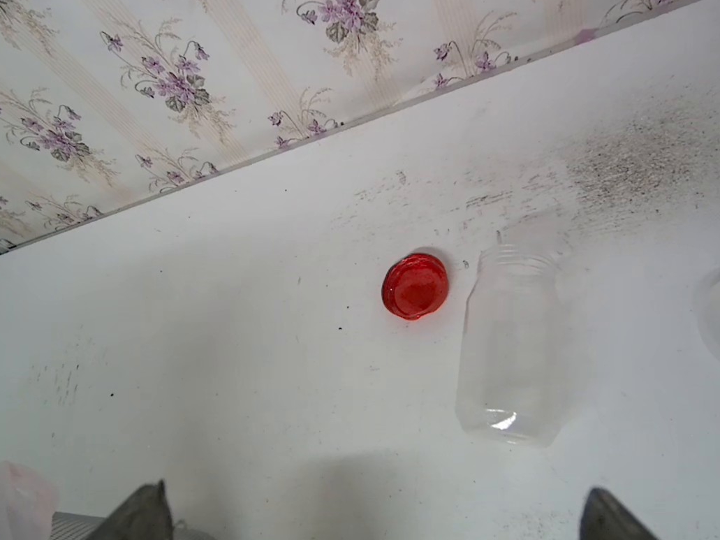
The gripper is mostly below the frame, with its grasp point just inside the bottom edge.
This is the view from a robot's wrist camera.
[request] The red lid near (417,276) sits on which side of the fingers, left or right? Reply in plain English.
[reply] Measured against the claw, the red lid near (417,276) lies right.
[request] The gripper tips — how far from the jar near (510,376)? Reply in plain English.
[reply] The jar near (510,376) is located 30.9 cm from the end effector's fingertips.
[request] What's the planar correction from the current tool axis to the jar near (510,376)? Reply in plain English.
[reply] In the tool frame, pointing the fingers straight at the jar near (510,376) calls for a shift of 11.2 cm to the right and 16.8 cm down.
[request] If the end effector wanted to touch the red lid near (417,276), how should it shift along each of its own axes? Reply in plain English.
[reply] In the gripper frame, the offset from the fingertips to the red lid near (417,276) is 4.3 cm to the right, 13.8 cm down and 33.0 cm forward.
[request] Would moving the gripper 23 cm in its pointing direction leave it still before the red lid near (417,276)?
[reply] yes
